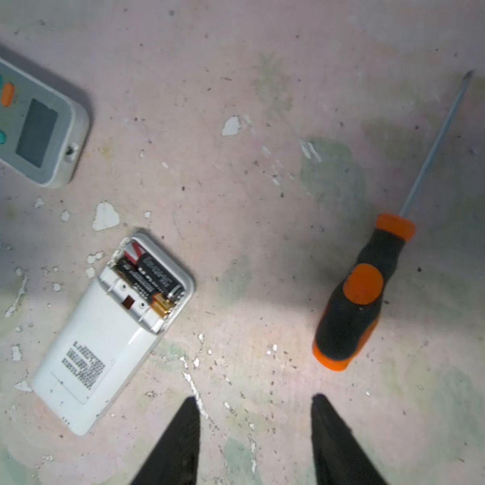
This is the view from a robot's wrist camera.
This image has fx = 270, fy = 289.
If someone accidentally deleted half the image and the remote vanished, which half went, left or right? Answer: Left.
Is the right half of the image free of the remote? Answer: Yes.
